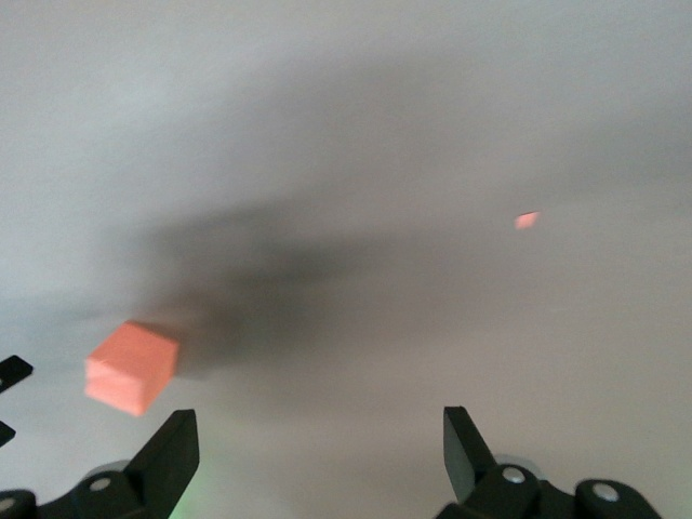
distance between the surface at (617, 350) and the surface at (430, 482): 0.273 meters
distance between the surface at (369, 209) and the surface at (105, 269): 0.287 meters
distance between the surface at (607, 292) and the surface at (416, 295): 0.149 meters
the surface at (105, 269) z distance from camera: 0.428 meters
